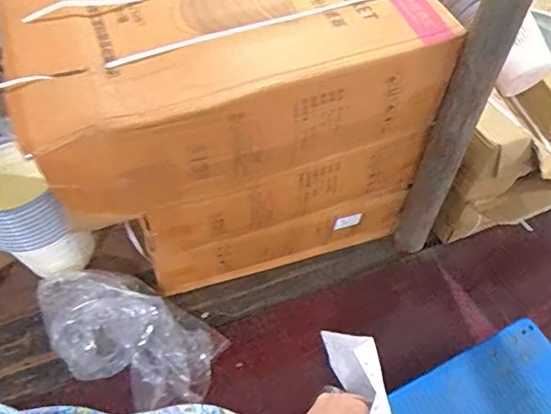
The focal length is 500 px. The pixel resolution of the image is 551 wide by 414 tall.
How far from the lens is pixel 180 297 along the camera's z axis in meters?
1.66

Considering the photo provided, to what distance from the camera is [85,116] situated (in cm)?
98.4

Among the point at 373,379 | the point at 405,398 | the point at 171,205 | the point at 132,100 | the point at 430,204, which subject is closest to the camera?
the point at 373,379

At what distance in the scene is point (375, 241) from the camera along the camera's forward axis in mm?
1691

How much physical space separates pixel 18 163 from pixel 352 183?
1.00 m

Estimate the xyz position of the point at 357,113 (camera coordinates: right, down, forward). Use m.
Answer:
(0.187, -0.211, 1.114)

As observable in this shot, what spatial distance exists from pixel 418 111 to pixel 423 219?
0.45m

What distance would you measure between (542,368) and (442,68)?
847 mm

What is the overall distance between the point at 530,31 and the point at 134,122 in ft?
4.40

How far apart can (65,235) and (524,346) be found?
4.307ft

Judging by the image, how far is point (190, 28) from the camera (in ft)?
3.59

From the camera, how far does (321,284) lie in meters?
1.61

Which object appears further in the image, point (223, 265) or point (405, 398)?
point (223, 265)

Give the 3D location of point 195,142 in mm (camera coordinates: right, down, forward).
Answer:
(-153, -128, 999)

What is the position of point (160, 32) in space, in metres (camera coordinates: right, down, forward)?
(-0.241, -0.370, 1.079)

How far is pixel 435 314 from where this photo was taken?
1.65 meters

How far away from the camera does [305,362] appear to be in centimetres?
150.4

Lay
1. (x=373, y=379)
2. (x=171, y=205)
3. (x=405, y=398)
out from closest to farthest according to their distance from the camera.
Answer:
(x=373, y=379) < (x=171, y=205) < (x=405, y=398)

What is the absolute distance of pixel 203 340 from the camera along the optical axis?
1.50m

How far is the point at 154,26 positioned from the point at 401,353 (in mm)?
1222

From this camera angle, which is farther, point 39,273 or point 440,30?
point 39,273

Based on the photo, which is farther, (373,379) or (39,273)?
(39,273)

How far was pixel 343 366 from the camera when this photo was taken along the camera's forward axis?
716 mm
